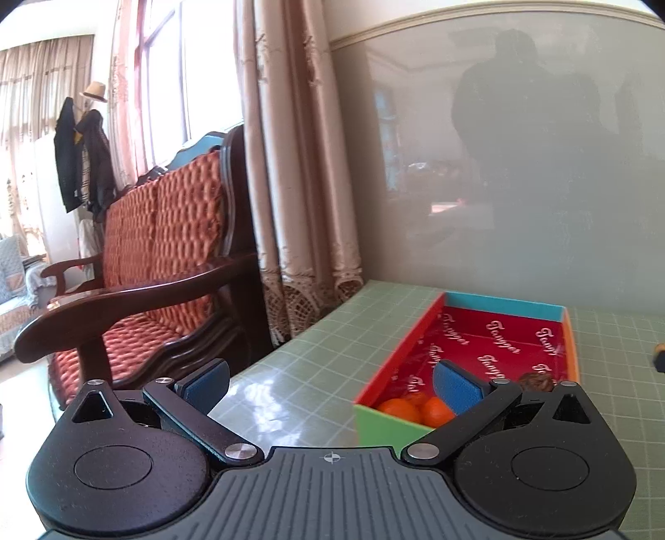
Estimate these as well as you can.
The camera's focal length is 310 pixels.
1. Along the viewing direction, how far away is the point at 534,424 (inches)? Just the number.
2.5
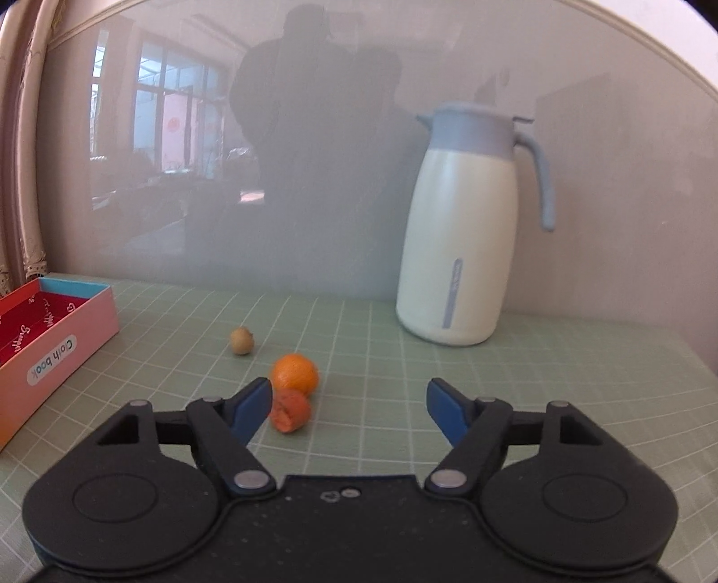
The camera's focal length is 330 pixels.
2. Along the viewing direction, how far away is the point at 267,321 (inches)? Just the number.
15.2
